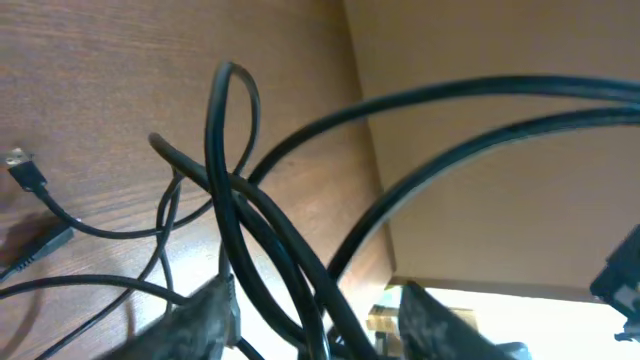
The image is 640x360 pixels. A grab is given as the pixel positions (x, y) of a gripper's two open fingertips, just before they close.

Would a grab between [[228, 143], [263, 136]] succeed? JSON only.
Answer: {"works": true}

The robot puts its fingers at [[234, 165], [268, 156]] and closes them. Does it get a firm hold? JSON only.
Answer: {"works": false, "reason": "slips"}

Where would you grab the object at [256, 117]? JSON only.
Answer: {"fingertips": [[237, 118], [260, 133]]}

